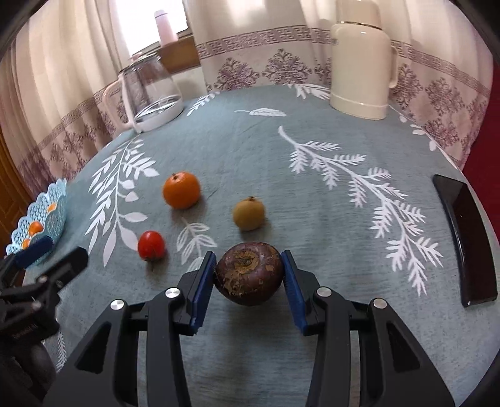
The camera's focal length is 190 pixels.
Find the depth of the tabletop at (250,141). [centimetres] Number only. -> 26.2
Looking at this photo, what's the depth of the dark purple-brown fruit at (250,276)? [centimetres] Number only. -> 9.7
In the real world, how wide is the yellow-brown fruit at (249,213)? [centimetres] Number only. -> 2.8
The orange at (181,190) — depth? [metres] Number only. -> 0.182
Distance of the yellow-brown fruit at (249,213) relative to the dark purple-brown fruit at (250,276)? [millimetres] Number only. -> 65
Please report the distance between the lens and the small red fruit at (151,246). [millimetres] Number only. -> 149
